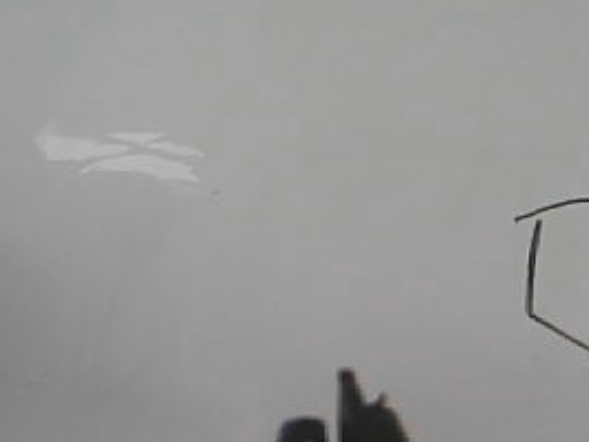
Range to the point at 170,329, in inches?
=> Maybe 18.7 in.
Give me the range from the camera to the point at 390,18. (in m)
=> 0.454 m from the camera.
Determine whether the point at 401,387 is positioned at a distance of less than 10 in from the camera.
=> no
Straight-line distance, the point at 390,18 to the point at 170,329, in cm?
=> Roughly 16.3 cm in a straight line.
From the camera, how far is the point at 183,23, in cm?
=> 48.9 cm from the camera.
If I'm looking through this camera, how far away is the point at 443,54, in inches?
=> I'd estimate 17.5 in.
